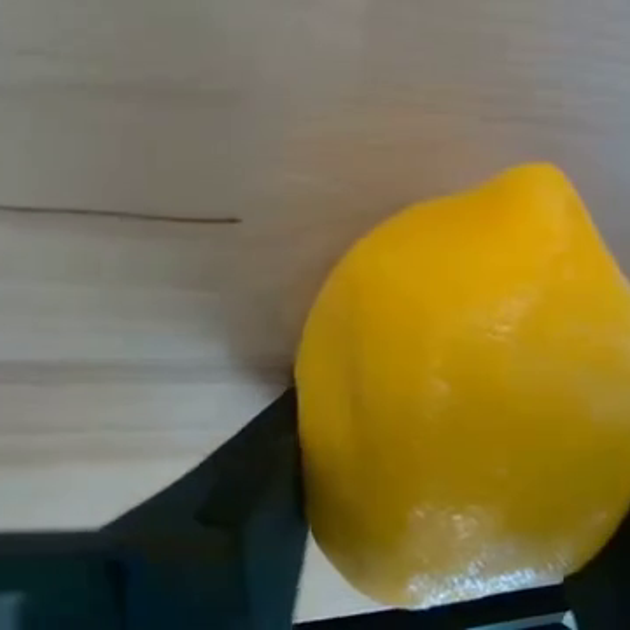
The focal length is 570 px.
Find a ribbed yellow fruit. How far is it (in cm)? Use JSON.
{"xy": [482, 375], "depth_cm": 6.8}
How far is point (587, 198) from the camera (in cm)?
10.0
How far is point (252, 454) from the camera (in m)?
0.073
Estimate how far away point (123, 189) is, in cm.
8.1
